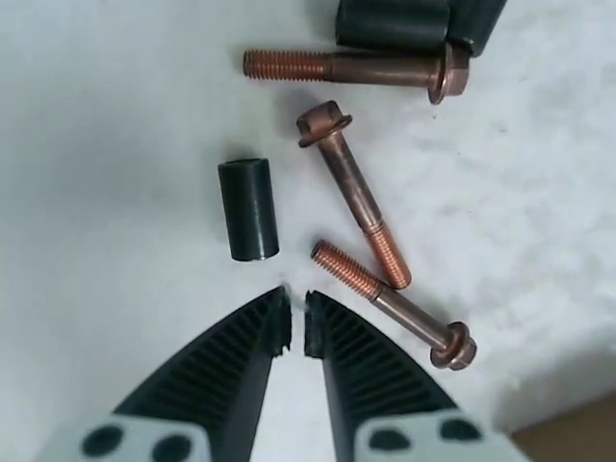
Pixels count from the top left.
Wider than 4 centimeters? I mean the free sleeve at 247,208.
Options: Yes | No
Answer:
No
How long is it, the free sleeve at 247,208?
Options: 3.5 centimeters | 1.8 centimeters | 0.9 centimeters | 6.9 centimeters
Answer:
3.5 centimeters
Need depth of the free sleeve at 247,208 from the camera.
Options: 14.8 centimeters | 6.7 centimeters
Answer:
14.8 centimeters
